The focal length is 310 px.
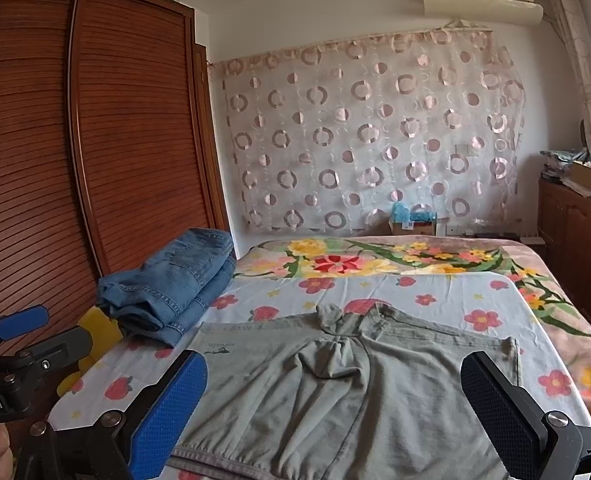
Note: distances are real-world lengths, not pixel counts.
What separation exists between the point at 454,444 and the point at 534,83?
8.211ft

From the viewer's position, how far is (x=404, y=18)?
180.5cm

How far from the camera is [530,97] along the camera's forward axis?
1.62 metres

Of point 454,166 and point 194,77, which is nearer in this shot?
point 194,77

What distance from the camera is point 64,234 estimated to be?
32.27 inches

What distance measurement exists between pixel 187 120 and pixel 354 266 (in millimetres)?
1083

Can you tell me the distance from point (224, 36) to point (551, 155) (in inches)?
108.61

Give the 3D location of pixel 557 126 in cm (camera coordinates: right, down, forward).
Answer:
(185.9, -91.1, 159.1)

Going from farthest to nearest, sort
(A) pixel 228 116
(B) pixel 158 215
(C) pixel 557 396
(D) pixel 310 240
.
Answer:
(A) pixel 228 116, (D) pixel 310 240, (B) pixel 158 215, (C) pixel 557 396

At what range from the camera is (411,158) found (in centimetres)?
209.8

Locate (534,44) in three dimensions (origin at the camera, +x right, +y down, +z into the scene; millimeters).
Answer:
(1674, -1539, 1476)

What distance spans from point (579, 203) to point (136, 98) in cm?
230.7

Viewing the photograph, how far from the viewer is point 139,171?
3.839ft

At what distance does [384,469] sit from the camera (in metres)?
0.15

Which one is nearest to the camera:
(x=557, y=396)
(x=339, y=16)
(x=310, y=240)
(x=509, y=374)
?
(x=557, y=396)

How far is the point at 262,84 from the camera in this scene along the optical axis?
2313mm

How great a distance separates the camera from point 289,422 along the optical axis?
0.21 m

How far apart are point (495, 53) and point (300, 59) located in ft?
4.79

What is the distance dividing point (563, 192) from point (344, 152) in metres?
1.57

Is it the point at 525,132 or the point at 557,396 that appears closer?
the point at 557,396

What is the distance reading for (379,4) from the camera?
183.6 cm

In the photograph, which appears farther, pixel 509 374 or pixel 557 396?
pixel 509 374

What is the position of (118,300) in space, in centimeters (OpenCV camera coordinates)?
(-24.2, 7.4, 37.1)
